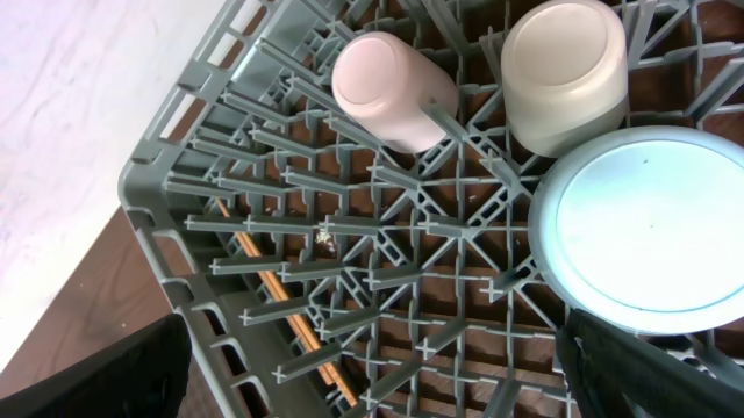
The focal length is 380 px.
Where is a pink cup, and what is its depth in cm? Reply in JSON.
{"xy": [391, 86], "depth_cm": 23.5}
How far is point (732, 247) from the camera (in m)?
0.160
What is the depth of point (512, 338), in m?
0.274
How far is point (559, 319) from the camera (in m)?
0.263
